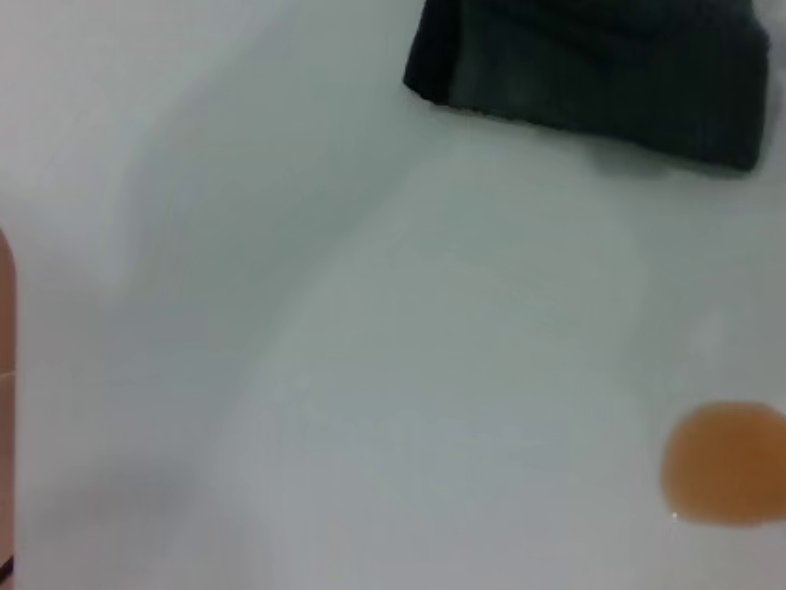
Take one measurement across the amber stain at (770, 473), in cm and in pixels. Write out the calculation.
Physical span ≈ 2.7 cm
Edges: (766, 522), (777, 411)
Span in pixels = √((777 - 766)² + (522 - 411)²) = 112 px
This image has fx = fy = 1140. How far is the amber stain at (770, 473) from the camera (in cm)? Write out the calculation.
Depth = focal length · physical span / span in pixels = 1140 · 2.7 / 112 = 27.5 cm
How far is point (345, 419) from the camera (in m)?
0.294
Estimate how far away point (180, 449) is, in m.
0.295
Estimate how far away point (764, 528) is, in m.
0.269
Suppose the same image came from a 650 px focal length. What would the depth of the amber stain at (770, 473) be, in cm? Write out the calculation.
Depth = focal length · physical span / span in pixels = 650 · 2.7 / 112 = 15.7 cm
